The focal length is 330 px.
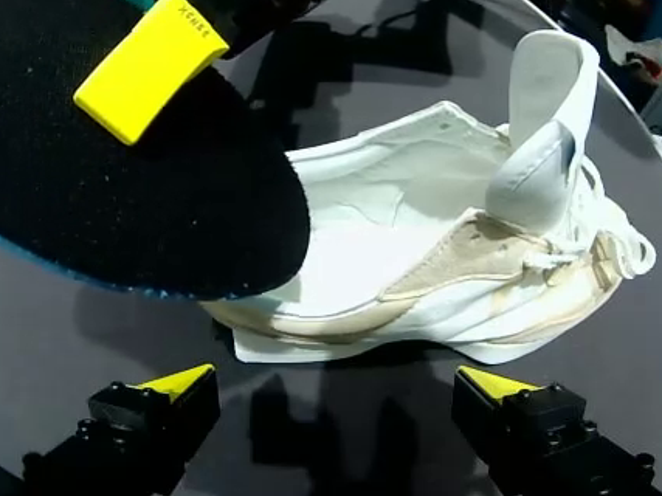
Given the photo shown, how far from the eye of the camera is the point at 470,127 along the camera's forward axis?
0.388 ft

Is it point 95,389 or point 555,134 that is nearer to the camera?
point 555,134

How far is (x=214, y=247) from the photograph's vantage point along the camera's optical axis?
0.082 metres

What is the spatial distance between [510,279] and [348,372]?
11.1 centimetres

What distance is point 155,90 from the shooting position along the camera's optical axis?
0.066 metres

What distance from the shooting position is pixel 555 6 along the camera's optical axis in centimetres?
174.2

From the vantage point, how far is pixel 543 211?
90 millimetres

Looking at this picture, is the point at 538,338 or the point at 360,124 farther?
the point at 360,124

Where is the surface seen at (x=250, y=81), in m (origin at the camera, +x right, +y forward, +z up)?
(-0.087, 0.310, 0.177)

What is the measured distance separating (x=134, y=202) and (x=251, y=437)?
0.164 metres

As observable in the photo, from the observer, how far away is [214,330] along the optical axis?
7.91 inches

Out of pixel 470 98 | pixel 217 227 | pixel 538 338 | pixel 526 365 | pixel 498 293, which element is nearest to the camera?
pixel 217 227

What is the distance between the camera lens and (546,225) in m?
0.101

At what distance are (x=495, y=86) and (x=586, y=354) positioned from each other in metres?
0.288

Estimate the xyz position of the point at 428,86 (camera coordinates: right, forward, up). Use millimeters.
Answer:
(98, 297, 167)

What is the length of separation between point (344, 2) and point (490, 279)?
19.11 inches

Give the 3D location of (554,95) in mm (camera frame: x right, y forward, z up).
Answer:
(69, 76, 48)

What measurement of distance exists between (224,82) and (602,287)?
0.220m

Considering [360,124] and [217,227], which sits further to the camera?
[360,124]

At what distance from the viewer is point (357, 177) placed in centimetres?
14.8

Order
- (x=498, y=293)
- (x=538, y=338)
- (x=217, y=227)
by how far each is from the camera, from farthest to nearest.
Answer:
(x=538, y=338) > (x=498, y=293) > (x=217, y=227)

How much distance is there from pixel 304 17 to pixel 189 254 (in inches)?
17.45

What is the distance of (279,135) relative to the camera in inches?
10.69
